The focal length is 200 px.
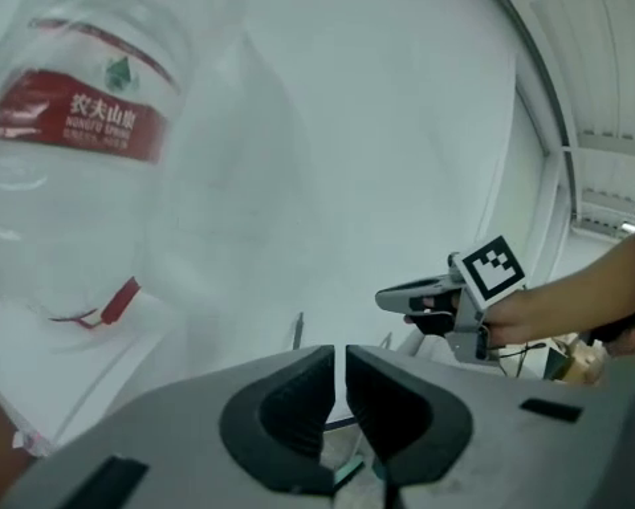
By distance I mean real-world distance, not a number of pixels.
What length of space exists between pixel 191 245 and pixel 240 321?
24.4cm

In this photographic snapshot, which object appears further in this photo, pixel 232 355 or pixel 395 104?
pixel 232 355

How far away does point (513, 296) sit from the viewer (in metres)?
0.153

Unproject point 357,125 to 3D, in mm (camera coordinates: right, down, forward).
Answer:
(99, -338, 456)

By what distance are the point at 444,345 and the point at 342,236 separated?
69.4cm

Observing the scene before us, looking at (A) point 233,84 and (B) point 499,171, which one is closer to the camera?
(A) point 233,84

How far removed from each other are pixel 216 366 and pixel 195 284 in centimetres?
29.4

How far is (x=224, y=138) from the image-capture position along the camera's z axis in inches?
14.91

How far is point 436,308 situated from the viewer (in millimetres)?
207

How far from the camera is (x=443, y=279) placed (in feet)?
0.773

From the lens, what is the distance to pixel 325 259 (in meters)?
0.560

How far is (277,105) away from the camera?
38.5cm

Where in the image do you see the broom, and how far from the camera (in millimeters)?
(297, 330), 614 millimeters

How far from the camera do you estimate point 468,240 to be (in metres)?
0.777

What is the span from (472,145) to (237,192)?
881mm

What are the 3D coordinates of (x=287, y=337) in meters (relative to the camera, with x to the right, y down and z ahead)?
(-0.098, 0.261, 0.611)

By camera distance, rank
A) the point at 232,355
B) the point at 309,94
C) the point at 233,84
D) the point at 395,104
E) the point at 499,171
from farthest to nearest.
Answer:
1. the point at 499,171
2. the point at 232,355
3. the point at 395,104
4. the point at 309,94
5. the point at 233,84

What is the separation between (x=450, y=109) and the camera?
20.41 inches
